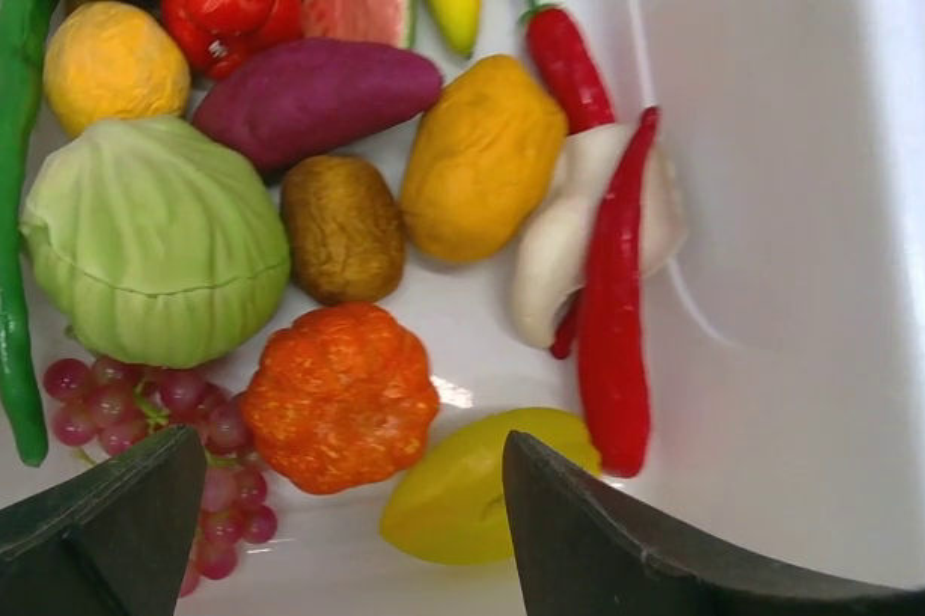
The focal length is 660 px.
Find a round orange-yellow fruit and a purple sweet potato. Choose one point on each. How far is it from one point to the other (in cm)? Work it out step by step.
Round orange-yellow fruit: at (115, 68), depth ≈ 25.2 cm
Purple sweet potato: at (323, 91), depth ≈ 26.0 cm
Difference across the image ≈ 8.0 cm
Depth difference = 26.0 − 25.2 = 0.8 cm
Distance = √(difference across the image² + depth difference²) = √(8.0² + 0.8²) = 8.0 cm
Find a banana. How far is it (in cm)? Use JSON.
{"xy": [461, 29], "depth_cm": 29.5}
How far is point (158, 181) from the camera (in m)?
0.221
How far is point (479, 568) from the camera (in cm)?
28.2
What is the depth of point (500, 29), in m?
0.312
